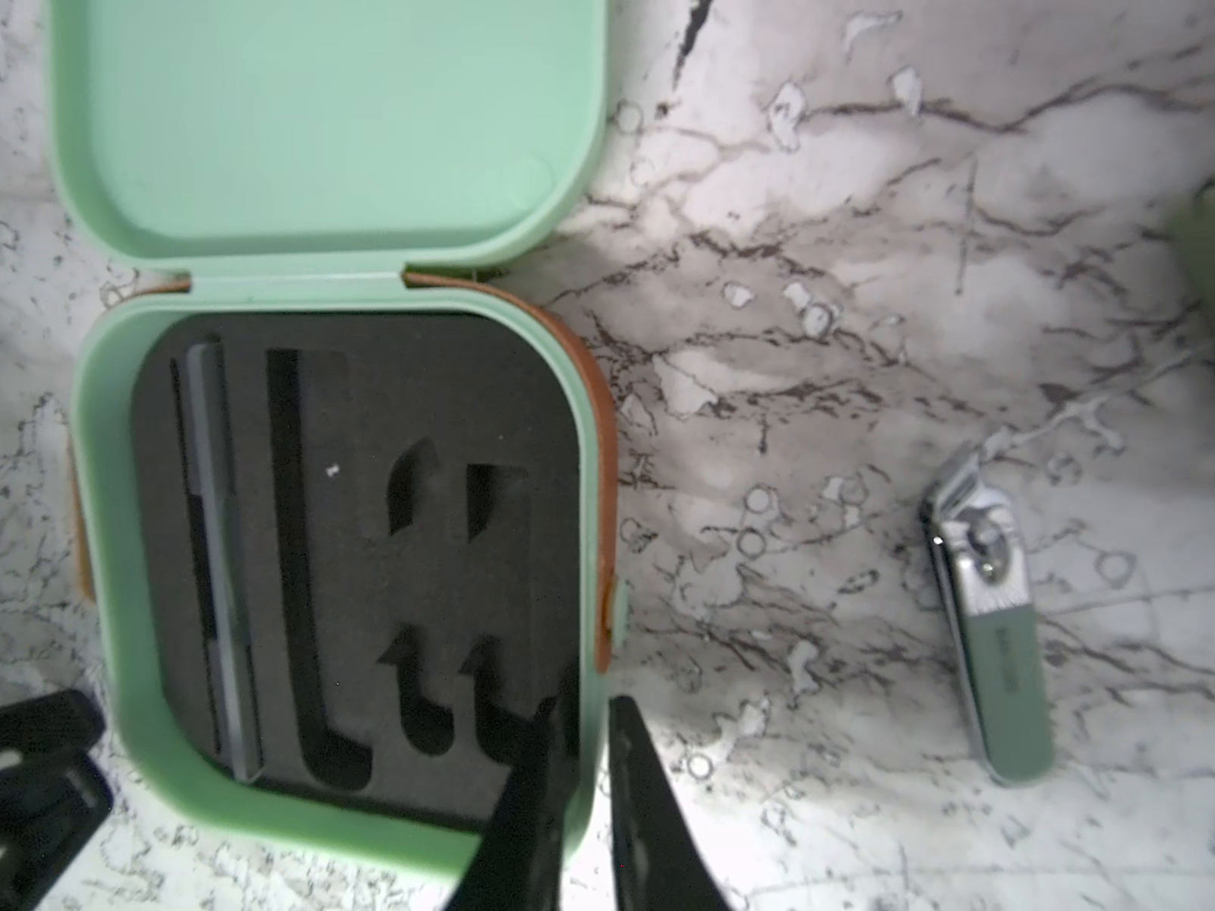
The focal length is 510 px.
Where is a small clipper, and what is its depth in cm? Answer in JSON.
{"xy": [973, 536], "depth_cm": 8.2}
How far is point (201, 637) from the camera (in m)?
0.11
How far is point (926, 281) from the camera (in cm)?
8.7
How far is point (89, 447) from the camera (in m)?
0.10
